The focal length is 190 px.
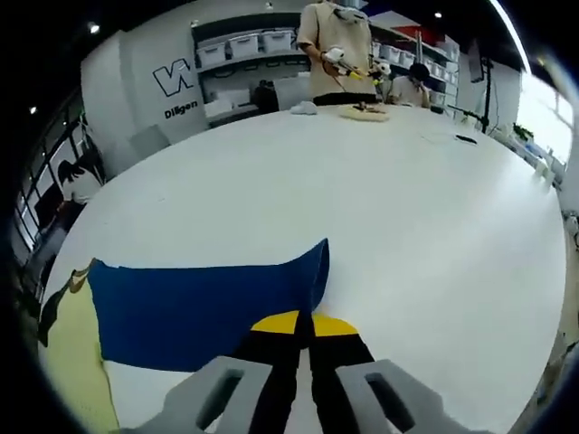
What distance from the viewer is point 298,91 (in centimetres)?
149.5

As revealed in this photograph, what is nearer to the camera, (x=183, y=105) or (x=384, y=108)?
(x=384, y=108)

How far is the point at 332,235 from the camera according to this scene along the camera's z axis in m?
0.197

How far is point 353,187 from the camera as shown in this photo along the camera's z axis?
10.12 inches

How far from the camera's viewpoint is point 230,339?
119mm

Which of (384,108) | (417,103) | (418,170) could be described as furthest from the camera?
(417,103)

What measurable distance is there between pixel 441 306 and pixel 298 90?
1944 millimetres

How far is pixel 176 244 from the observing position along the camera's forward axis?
8.28 inches

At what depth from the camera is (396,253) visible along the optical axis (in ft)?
0.557

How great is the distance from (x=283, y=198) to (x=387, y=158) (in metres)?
0.221

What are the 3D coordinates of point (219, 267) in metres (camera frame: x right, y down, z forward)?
(-0.079, 0.039, 0.172)

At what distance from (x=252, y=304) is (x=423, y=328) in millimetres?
138

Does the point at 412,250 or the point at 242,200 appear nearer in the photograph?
the point at 412,250

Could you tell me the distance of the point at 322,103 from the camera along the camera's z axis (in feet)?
2.847

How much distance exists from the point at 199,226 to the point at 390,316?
24.1 centimetres

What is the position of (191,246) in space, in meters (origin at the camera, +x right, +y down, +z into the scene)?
(-0.133, 0.024, 0.205)

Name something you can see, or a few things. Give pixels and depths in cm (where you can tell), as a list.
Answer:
- blue sleeve [204, 306]: 13.8 cm
- person [339, 49]

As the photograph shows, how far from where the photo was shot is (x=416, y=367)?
9.2cm
